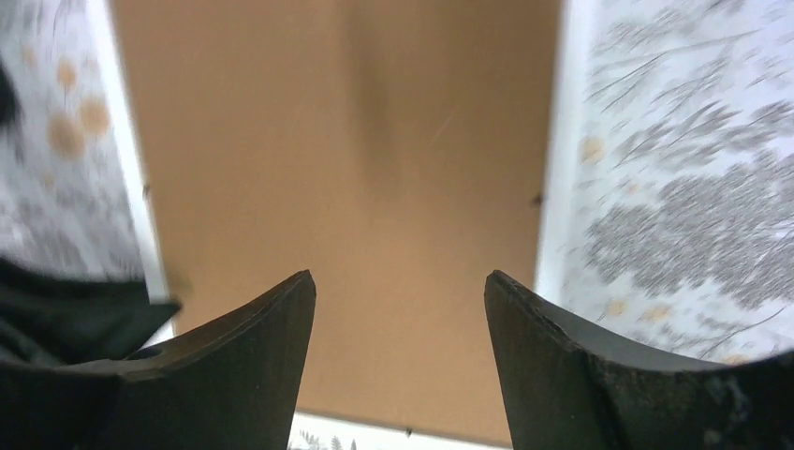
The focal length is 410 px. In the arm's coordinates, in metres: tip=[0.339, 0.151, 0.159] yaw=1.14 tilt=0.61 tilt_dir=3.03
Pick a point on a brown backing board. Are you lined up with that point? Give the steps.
Brown backing board: pixel (343, 116)
Spot straight below the gripper: (444, 198)
Error right in the image ~ -0.070 m
Error up in the image ~ 0.054 m
Image right, in the arm's axes = (cos(yaw), sin(yaw)) = (cos(1.14), sin(1.14)) = (0.418, 0.909)
Image up, in the arm's axes = (-sin(yaw), cos(yaw)) = (-0.909, 0.418)
Move = error right * image right + error up * image up = -0.070 * (0.418, 0.909) + 0.054 * (-0.909, 0.418) = (-0.078, -0.041) m
New position = tip + move = (0.339, 0.151) + (-0.078, -0.041) = (0.261, 0.110) m
Length of the move = sqrt((-0.078)**2 + (-0.041)**2) = 0.088 m
Lined up (within 0.02 m)? 0.088 >= 0.02, so no
